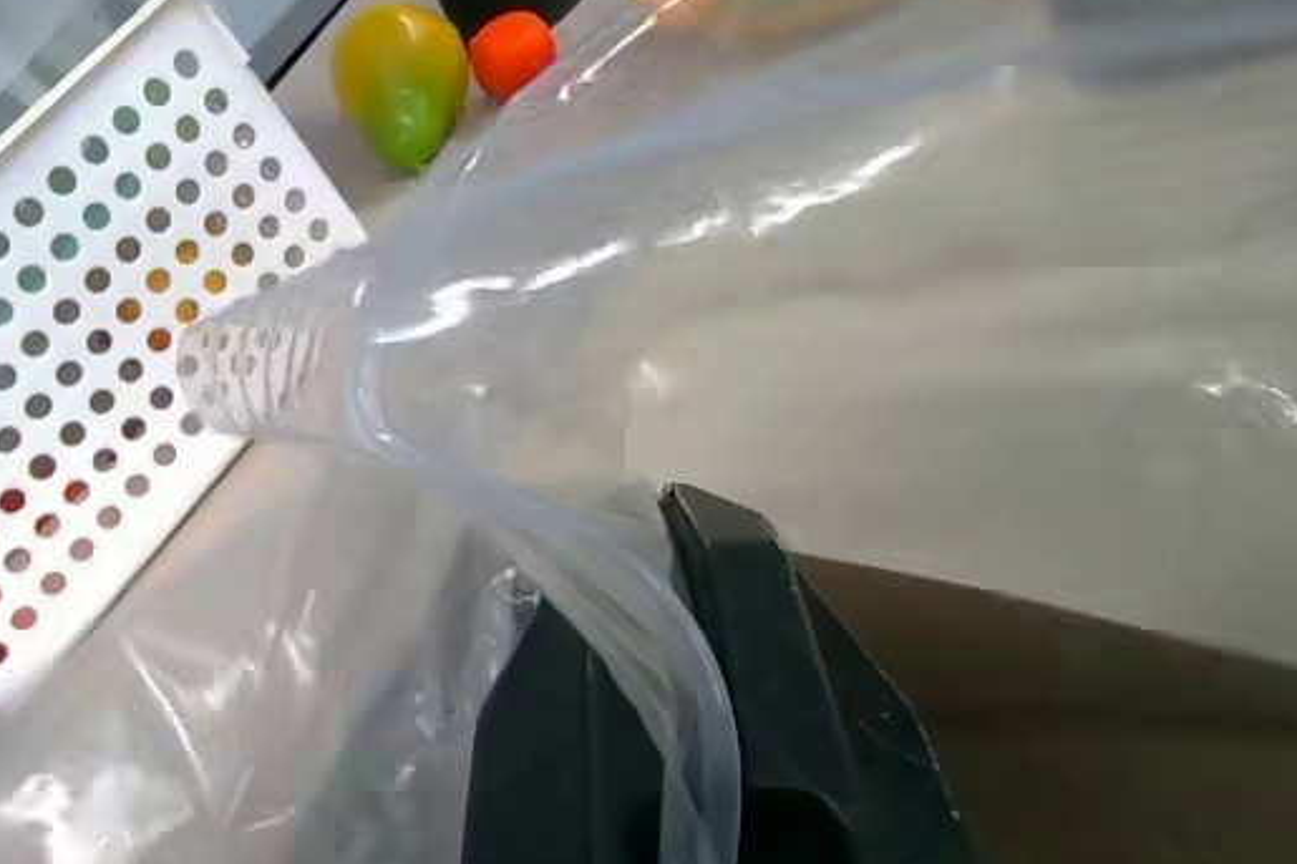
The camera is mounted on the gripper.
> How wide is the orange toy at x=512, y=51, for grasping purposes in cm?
Roughly 4.1cm
